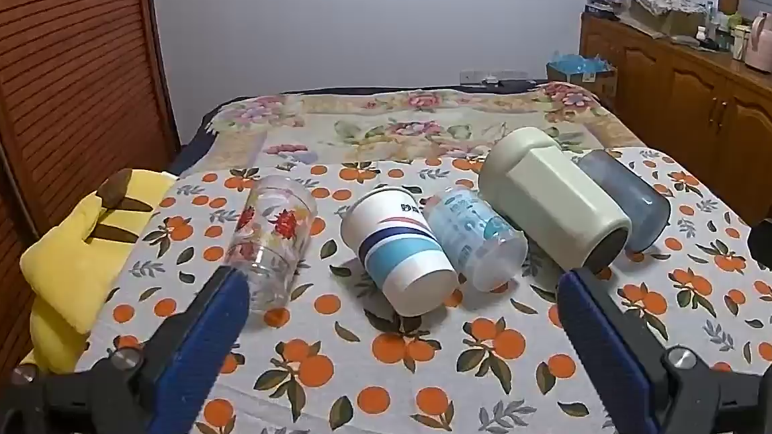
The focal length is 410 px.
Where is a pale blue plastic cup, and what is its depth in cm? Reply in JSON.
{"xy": [478, 239], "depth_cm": 30.1}
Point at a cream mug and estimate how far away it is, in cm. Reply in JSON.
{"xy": [551, 204], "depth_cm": 31.8}
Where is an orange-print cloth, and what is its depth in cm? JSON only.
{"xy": [408, 418], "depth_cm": 21.6}
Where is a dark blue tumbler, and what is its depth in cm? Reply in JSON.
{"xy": [629, 199], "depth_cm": 33.5}
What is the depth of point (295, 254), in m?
0.307
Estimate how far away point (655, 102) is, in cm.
166.5
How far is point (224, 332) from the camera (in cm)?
8.8
